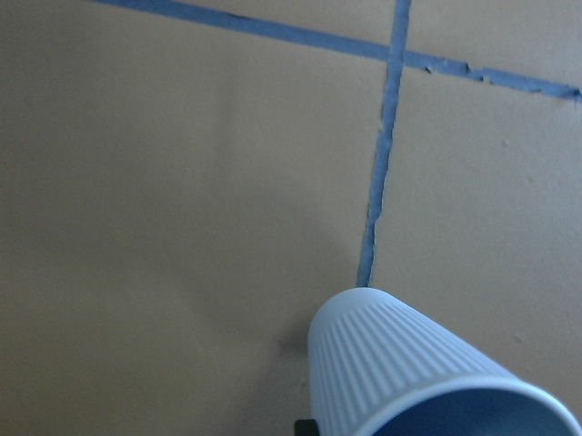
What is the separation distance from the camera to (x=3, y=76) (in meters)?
0.22

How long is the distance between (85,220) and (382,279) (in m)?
0.17

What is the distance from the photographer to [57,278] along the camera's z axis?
0.22 meters

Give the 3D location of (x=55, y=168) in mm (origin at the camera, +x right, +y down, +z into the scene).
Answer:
(-125, -28, 224)

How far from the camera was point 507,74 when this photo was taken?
0.875 feet

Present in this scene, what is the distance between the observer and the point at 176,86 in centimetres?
23.4

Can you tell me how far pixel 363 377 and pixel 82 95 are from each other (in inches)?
7.85

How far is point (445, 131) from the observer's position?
0.26 metres

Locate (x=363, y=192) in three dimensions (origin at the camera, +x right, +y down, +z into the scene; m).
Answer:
(0.043, -0.017, 0.251)

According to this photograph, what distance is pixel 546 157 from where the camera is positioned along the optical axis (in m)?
0.27

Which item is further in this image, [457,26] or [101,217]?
[457,26]

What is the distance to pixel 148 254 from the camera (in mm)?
231

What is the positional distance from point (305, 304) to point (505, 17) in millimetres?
220

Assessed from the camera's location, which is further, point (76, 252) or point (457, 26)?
point (457, 26)

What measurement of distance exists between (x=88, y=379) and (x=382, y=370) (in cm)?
15.7

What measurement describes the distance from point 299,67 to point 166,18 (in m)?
0.08

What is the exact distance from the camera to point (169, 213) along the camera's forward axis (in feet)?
0.76

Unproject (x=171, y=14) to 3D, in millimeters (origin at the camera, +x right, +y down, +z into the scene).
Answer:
(-66, -114, 234)

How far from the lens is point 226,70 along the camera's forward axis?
23.8 centimetres

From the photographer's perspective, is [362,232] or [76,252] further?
[362,232]

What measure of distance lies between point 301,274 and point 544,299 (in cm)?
15.9
